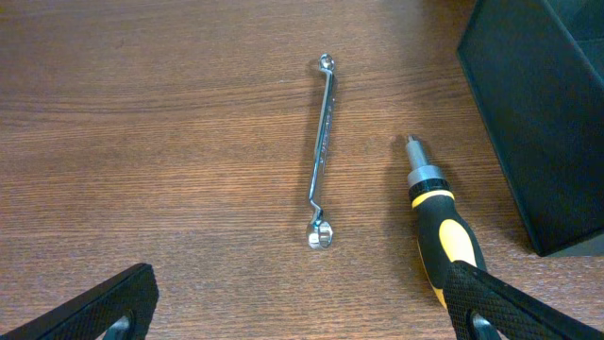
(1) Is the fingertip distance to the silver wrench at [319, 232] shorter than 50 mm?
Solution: No.
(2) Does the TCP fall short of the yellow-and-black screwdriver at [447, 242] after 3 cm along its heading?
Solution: Yes.
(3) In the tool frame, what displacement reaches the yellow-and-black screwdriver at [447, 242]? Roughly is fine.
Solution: In the end effector's own frame, reaching the yellow-and-black screwdriver at [447, 242] takes a move of 8 cm right, 3 cm down and 6 cm forward.
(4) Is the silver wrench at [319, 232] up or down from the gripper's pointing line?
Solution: For pointing at the silver wrench at [319, 232], the required vertical shift in the gripper's frame is down.
